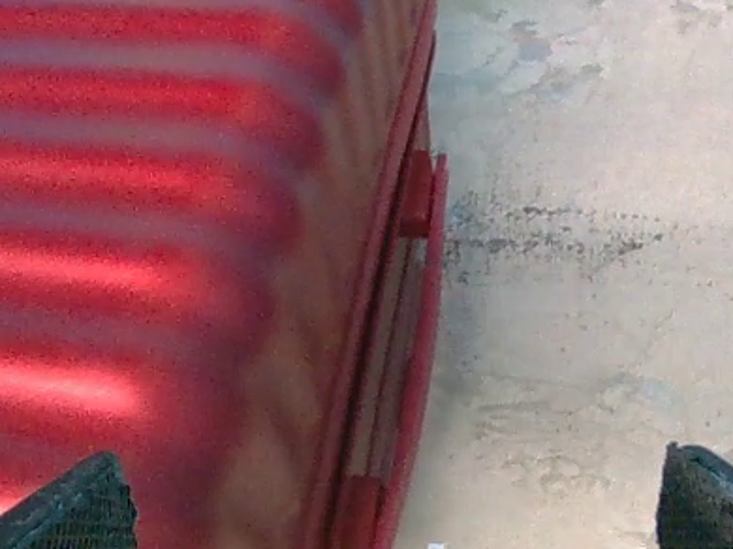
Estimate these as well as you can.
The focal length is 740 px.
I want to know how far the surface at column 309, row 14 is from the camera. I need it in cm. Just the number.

24.8

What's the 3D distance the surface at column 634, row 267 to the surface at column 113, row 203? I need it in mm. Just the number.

334

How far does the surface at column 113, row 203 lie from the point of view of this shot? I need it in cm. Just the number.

20.8

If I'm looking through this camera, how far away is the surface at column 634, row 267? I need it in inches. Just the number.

17.5

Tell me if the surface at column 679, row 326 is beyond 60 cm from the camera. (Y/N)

N.

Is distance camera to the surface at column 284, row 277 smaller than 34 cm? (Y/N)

Y.

